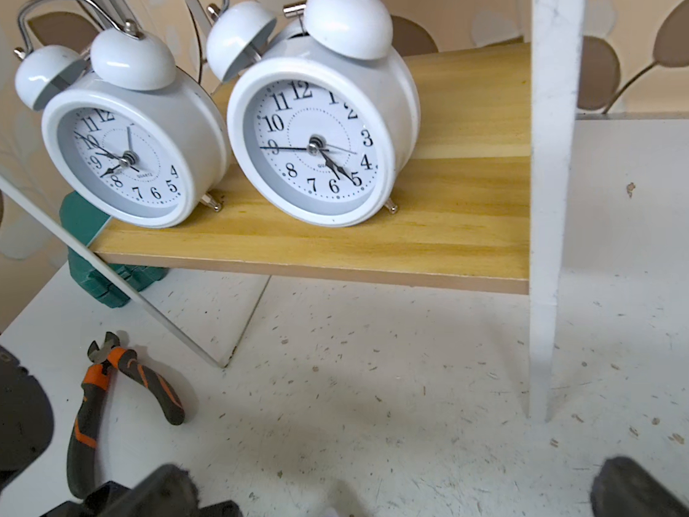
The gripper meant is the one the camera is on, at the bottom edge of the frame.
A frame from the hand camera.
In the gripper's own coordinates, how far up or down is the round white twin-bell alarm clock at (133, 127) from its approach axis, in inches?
The TCP, moving up or down in the tool frame to center on the round white twin-bell alarm clock at (133, 127), needs to go 1.9 inches up.

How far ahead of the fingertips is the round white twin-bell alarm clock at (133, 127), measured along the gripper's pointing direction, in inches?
Something like 6.1 inches.

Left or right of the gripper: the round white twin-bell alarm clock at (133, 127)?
Left for the round white twin-bell alarm clock at (133, 127).

